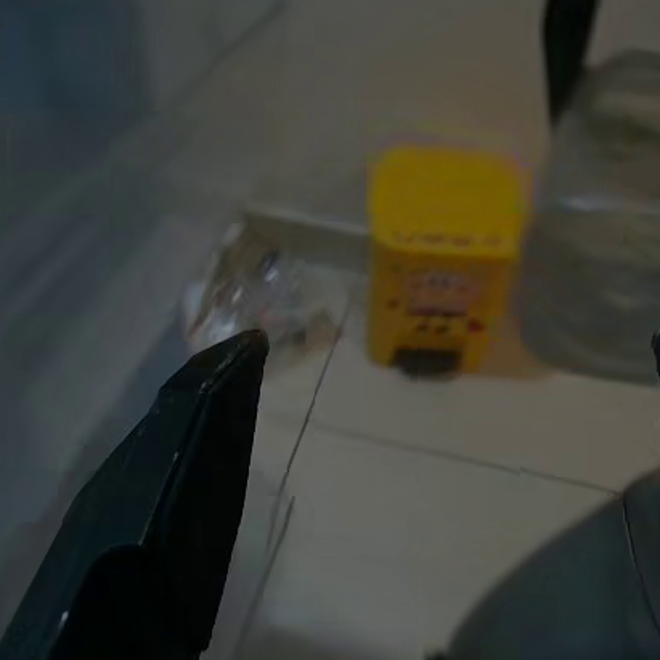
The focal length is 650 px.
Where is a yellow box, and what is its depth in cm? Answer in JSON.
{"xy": [447, 251], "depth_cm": 86.5}
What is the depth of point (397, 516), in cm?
86.6
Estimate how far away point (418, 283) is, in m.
0.909
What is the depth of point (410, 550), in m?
0.838
